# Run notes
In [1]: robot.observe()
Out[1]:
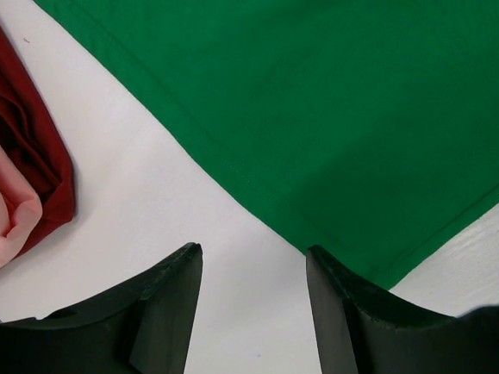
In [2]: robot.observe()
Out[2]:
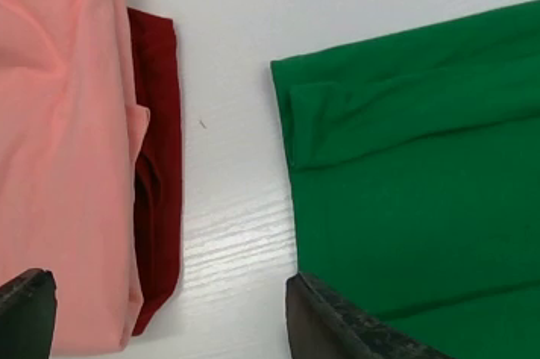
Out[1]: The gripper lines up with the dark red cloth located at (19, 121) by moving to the left.
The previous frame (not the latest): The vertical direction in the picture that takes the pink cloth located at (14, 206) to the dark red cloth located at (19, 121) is up.
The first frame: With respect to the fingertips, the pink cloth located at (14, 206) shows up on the left side of the frame.
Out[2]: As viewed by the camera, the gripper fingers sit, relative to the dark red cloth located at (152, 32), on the right.
